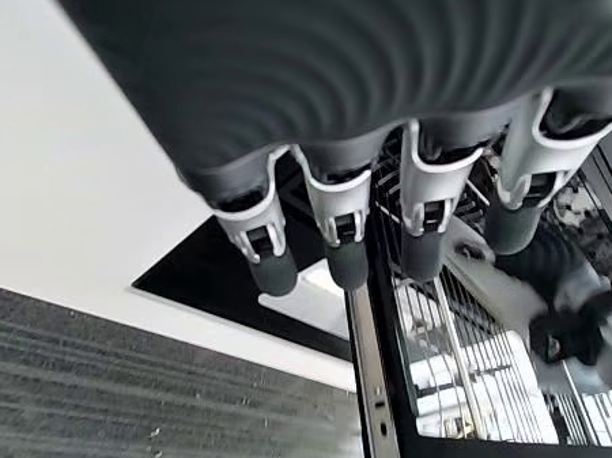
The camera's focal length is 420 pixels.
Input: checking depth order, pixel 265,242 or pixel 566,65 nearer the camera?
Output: Pixel 566,65
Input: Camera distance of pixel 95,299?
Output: 603 mm
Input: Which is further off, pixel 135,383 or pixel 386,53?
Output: Pixel 135,383
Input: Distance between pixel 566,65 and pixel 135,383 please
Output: 658 mm
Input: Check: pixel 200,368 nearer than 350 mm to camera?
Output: No
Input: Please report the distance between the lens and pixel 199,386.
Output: 692 mm
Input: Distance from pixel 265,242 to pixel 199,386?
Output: 637 mm
